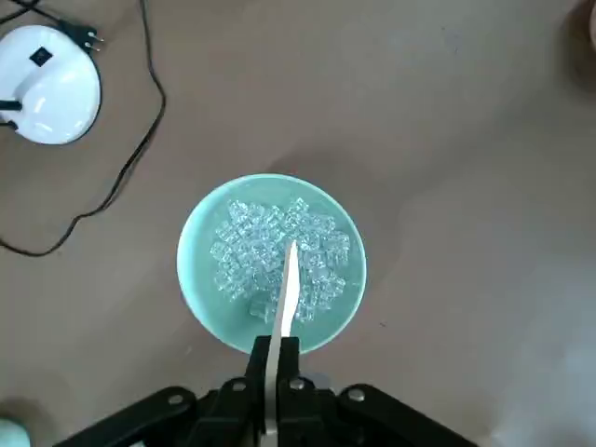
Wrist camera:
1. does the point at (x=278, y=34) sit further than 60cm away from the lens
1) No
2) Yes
1
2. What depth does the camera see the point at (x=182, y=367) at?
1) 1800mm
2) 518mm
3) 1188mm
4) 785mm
2
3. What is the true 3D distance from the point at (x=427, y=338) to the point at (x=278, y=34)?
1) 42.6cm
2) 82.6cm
1
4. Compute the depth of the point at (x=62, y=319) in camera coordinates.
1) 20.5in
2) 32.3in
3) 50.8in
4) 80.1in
1
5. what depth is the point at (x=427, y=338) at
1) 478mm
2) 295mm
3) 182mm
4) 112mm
1
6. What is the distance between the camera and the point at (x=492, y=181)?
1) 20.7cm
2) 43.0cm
2
